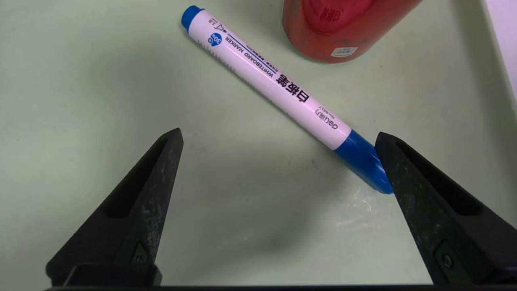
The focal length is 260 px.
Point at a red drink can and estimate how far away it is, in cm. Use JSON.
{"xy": [335, 24], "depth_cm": 10.3}
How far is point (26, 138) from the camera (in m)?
0.151
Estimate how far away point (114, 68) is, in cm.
15.0
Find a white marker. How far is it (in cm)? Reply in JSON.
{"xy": [274, 85], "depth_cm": 13.4}
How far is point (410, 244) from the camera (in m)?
0.149
